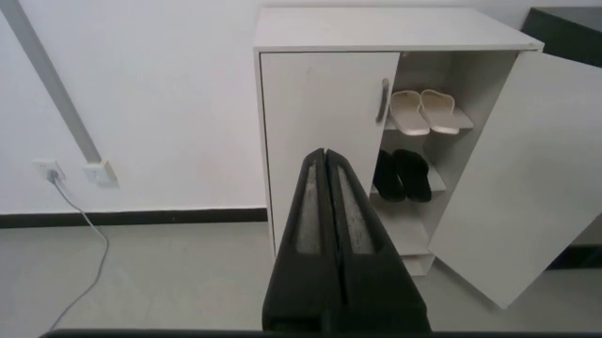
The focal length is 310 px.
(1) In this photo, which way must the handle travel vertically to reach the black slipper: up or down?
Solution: down
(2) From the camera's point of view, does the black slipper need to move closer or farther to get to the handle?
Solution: closer
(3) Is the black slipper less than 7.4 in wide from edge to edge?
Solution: yes
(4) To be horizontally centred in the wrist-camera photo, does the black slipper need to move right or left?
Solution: left
